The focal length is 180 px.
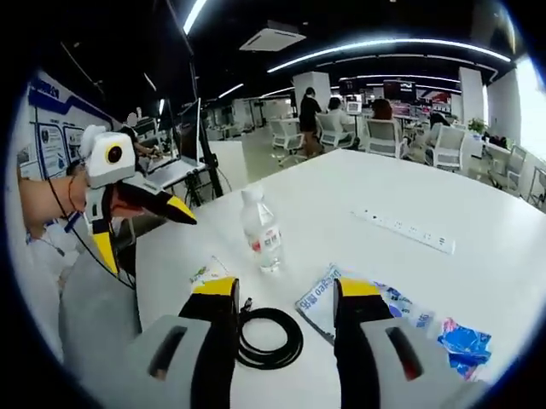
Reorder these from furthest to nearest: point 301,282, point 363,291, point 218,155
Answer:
point 218,155, point 301,282, point 363,291

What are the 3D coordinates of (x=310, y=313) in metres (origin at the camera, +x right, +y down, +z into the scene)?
(0.041, 0.175, 0.229)

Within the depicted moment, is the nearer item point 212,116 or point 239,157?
point 239,157

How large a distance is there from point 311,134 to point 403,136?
5.718 ft

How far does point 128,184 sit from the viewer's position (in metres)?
0.178

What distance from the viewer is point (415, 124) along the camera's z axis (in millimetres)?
2167

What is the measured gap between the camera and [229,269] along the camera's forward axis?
347mm

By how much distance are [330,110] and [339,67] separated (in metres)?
3.352

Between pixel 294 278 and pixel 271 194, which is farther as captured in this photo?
pixel 271 194

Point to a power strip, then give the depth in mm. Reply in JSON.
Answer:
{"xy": [405, 227], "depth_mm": 364}

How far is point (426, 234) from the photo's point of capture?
1.063ft

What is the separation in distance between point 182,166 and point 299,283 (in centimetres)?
63.6

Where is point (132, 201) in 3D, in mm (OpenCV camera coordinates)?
(-211, 5, 187)

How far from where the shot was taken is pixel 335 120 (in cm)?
260.5

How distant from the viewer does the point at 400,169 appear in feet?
2.233

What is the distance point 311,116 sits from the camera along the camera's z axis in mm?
3183

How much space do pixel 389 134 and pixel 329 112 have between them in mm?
1186

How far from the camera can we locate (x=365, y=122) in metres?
2.029
